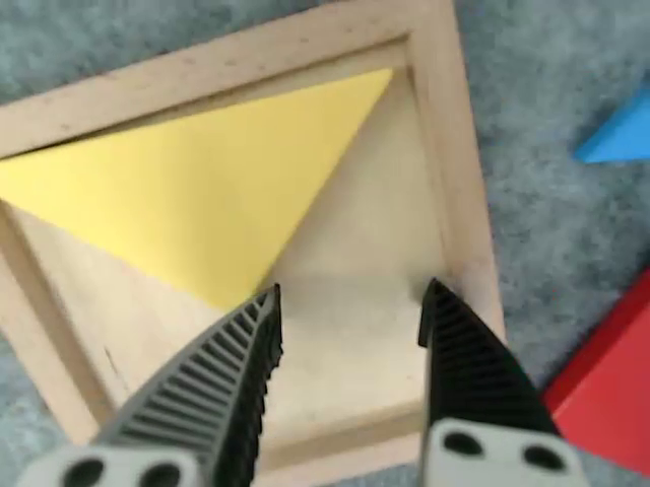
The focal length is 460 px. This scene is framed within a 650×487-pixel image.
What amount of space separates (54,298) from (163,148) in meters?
0.052

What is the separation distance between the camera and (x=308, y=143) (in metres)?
0.100

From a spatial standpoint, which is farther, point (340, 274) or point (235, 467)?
point (340, 274)

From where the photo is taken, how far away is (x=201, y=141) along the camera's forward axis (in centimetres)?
9.9

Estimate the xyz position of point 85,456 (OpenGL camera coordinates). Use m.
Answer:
(-0.036, -0.032, -0.070)

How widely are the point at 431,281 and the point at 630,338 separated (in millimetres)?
57

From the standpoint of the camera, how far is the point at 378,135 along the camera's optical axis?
11.1 centimetres

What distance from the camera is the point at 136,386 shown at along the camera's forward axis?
0.420 feet

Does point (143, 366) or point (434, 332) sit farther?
point (143, 366)

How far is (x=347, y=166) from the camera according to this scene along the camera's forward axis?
113 mm

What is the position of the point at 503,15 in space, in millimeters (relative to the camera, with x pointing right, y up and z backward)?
(40, 52, -104)

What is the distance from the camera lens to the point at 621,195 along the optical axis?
4.69 inches

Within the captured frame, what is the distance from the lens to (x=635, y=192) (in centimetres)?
11.9

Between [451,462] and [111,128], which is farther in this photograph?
[111,128]

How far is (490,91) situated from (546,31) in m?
0.017

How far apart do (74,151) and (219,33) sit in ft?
0.133

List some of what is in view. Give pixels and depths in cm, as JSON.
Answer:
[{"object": "yellow triangle", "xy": [193, 193], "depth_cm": 10.3}, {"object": "wooden tray", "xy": [452, 203], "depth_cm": 11.2}]

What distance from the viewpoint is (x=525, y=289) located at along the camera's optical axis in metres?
0.127
